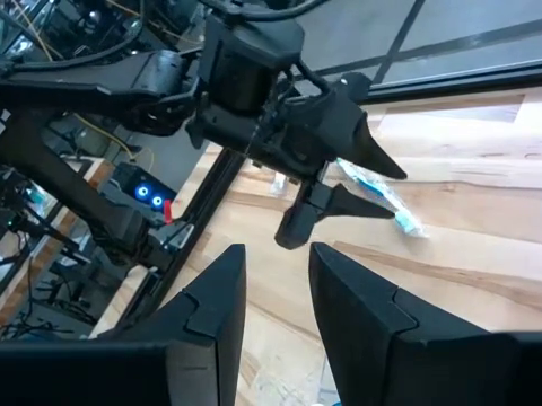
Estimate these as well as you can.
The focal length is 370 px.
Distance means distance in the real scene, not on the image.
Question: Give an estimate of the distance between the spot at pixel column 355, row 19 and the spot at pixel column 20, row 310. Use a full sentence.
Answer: From the spot at pixel column 355, row 19 to the spot at pixel column 20, row 310 it is 2.6 m.

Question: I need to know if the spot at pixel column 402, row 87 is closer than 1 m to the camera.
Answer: yes

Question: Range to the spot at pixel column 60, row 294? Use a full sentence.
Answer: In this image, the depth of the spot at pixel column 60, row 294 is roughly 1.6 m.

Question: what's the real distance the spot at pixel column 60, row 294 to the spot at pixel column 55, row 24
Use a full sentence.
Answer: The distance from the spot at pixel column 60, row 294 to the spot at pixel column 55, row 24 is 3.3 m.

